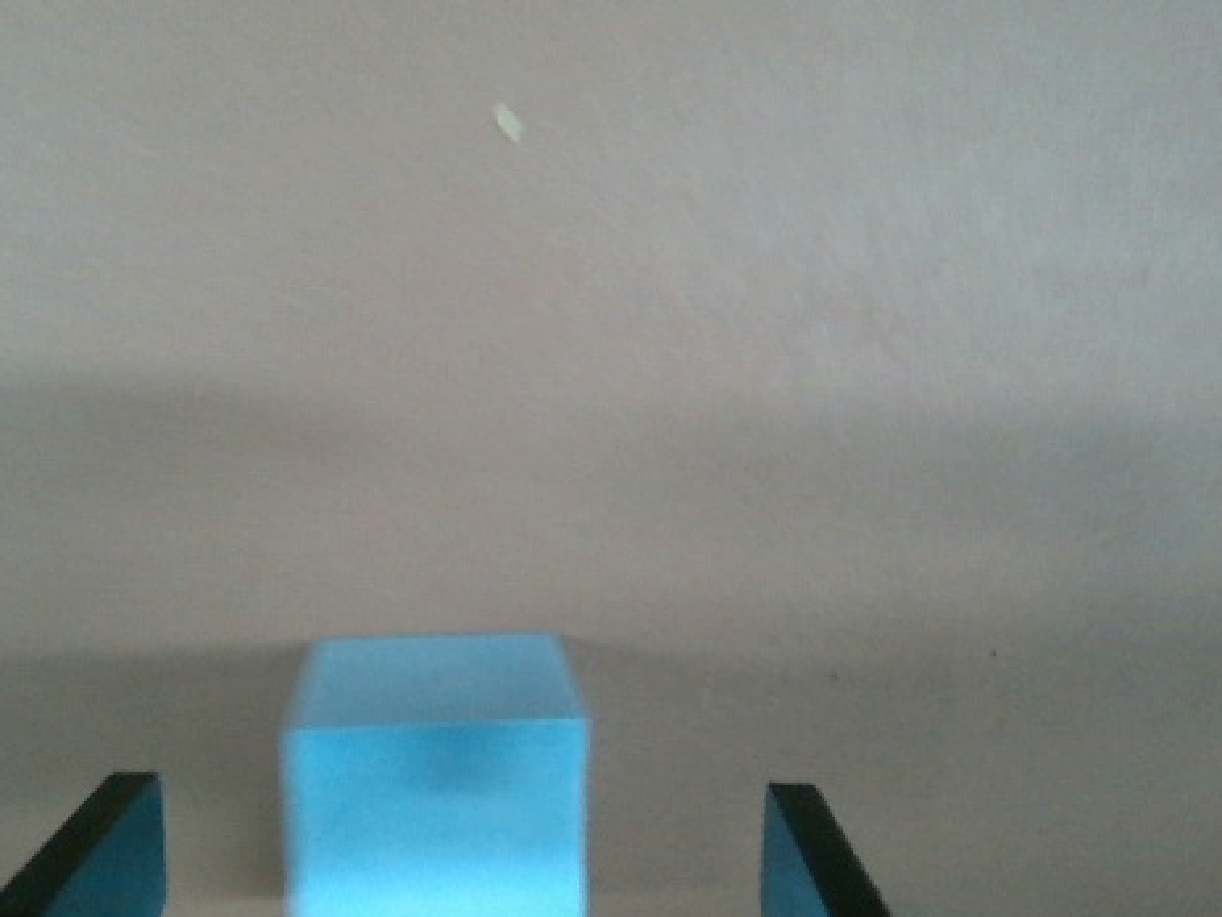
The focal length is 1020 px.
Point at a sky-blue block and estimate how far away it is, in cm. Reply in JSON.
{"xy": [435, 749], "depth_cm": 19.5}
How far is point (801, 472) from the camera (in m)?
0.264
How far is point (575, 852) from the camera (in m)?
0.200
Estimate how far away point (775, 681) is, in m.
0.270
